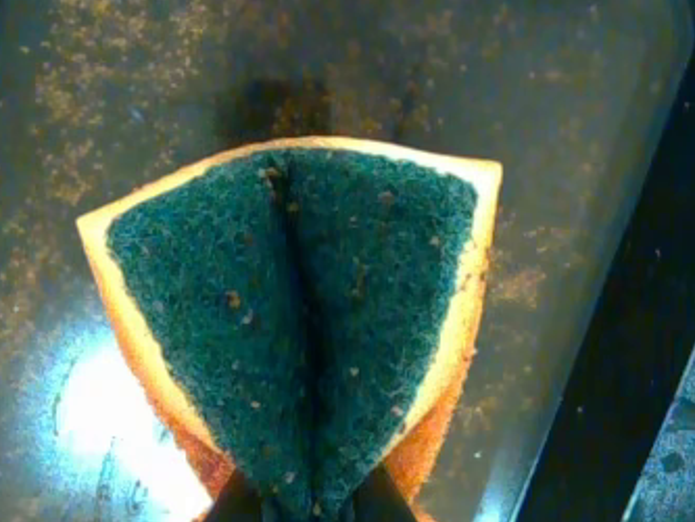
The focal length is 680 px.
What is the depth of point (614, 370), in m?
0.176
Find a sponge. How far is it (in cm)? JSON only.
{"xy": [291, 259], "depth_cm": 8.9}
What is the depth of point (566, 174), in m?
0.183
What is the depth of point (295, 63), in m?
0.173
